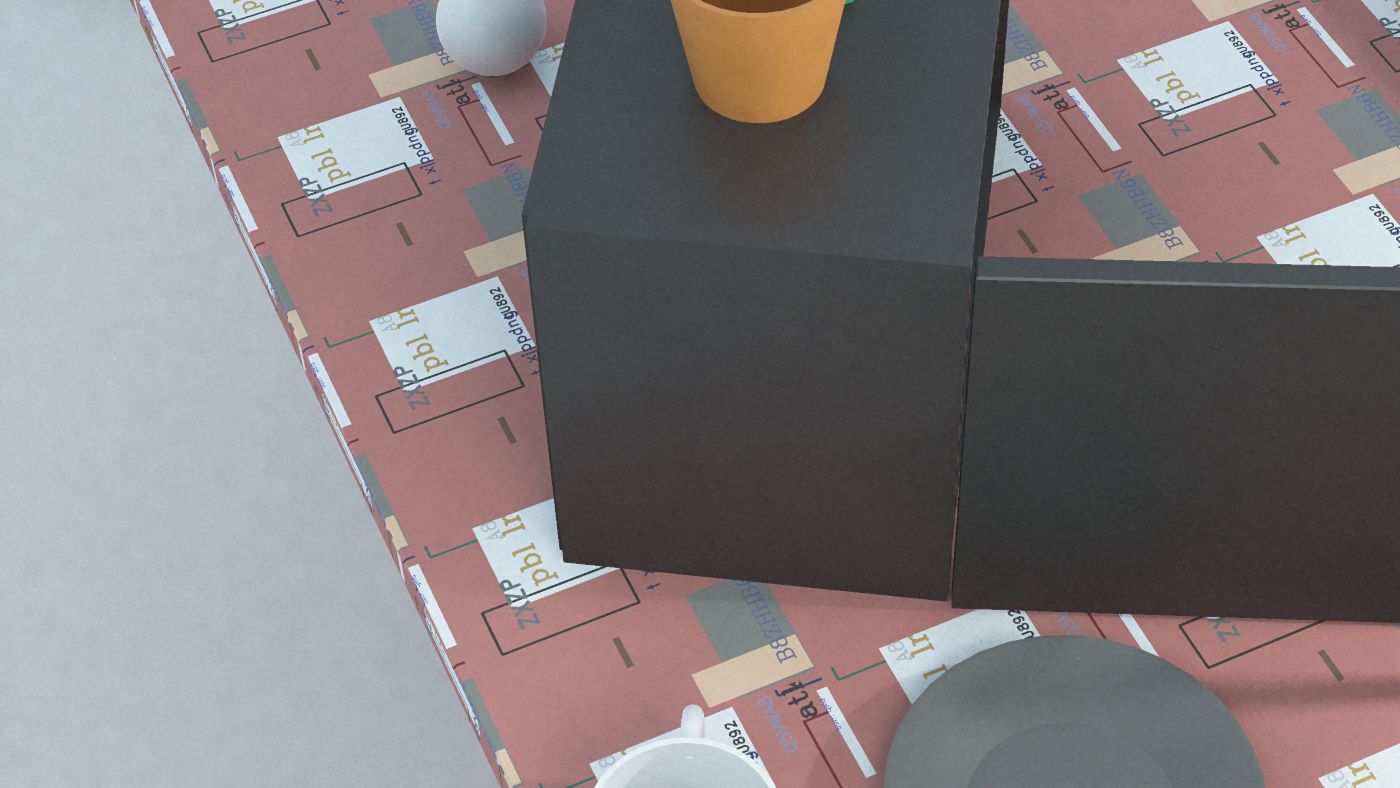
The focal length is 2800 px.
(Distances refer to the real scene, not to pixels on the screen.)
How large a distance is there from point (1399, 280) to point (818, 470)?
0.990 ft

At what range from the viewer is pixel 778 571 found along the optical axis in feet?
4.764

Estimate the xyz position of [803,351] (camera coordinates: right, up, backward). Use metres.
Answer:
(0.049, 0.020, -1.312)

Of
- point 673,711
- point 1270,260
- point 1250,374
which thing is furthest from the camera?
point 1270,260

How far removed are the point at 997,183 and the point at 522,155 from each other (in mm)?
281

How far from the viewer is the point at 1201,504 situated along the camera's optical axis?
1364mm

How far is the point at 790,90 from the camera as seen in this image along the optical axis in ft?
4.241

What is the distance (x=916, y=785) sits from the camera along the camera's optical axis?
1.364 metres

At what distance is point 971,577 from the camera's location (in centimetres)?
142.3

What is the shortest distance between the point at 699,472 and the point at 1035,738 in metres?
0.213

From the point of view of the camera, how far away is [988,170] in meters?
1.623

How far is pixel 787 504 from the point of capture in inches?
55.36

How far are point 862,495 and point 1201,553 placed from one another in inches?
6.76

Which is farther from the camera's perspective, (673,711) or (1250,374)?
(673,711)

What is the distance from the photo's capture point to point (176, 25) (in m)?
1.742

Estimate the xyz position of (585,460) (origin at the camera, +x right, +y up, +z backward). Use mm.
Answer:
(-57, -33, -1402)

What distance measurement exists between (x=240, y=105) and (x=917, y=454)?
1.804ft

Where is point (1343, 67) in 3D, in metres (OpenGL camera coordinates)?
(0.389, 0.197, -1.690)

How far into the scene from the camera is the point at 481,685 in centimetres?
142.7

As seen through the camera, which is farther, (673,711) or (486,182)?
(486,182)

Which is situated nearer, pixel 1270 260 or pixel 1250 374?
pixel 1250 374

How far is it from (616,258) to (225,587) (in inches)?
44.75

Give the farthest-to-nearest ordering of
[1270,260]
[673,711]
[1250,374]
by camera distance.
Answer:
[1270,260]
[673,711]
[1250,374]
